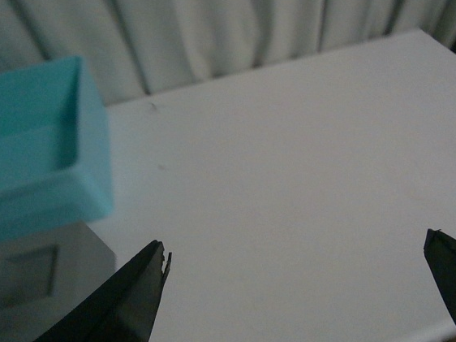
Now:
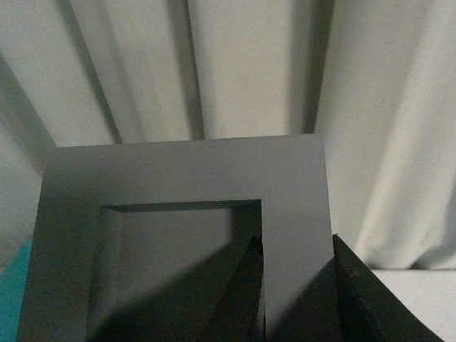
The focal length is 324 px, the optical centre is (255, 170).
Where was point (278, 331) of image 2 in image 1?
moved
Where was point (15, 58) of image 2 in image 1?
out of view
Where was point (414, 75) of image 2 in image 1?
out of view
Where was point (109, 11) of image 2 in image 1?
out of view
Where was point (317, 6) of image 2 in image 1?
out of view
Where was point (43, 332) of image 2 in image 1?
out of view
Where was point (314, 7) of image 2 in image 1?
out of view
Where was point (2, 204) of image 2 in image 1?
out of view
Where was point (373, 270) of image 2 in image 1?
[219, 76]
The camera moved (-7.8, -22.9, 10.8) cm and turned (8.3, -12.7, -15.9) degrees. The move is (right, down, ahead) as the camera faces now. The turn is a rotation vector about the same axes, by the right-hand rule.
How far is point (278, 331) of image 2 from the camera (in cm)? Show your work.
In image 1: it moved, so can't triangulate
Estimated depth ~ 8.2 cm
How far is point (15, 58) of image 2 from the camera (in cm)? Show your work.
In image 1: out of view, so can't triangulate
Estimated depth ~ 25.6 cm
